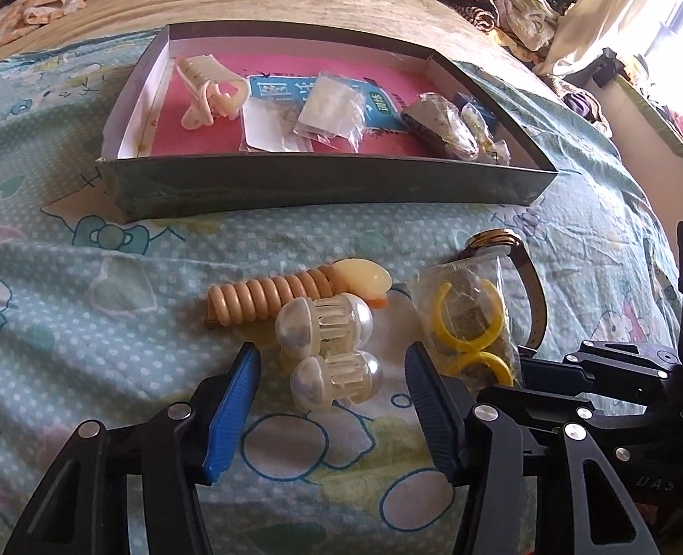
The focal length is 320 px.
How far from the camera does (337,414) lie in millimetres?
117

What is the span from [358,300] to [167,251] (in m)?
0.09

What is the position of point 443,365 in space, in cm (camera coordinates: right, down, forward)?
(4.6, 4.0, 13.7)

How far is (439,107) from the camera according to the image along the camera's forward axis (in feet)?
0.68

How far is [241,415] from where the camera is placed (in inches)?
3.66

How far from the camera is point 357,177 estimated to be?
153mm

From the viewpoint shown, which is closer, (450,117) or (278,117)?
(278,117)

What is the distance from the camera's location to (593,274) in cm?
21.7

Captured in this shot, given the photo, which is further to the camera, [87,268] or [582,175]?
[582,175]

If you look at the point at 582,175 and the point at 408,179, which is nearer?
the point at 408,179

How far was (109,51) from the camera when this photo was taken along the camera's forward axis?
0.717ft

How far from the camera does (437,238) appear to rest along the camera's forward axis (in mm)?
176

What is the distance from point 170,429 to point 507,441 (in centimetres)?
8.3

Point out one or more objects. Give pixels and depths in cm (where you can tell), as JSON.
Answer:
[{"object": "blue cartoon bedspread", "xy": [18, 263]}, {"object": "beige spiral clip", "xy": [273, 294], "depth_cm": 12.6}, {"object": "dark jewelry box", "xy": [332, 191], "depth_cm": 15.8}]

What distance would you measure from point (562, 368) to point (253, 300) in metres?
0.15

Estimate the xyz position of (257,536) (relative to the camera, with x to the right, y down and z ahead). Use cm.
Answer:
(-2.9, 9.3, 8.4)

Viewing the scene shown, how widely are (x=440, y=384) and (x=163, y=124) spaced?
8.45 inches

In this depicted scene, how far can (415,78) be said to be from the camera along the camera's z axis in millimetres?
308
